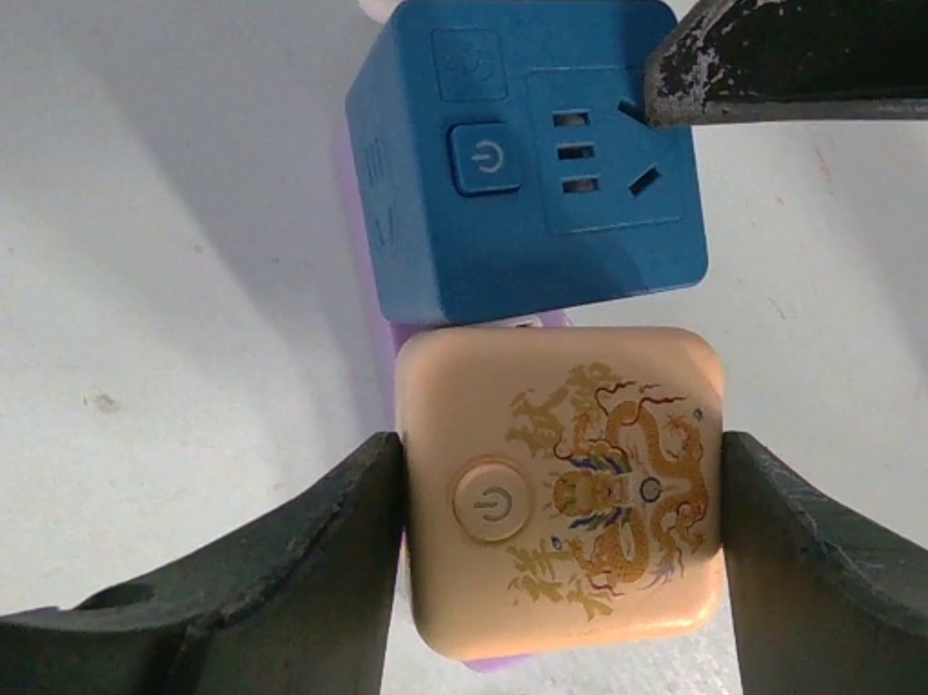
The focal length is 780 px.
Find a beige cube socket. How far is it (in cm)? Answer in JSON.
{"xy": [560, 421], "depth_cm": 13.2}
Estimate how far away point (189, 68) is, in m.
0.204
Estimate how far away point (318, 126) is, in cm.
21.8
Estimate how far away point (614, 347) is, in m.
0.135
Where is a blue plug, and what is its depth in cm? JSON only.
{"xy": [527, 193], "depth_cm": 14.7}
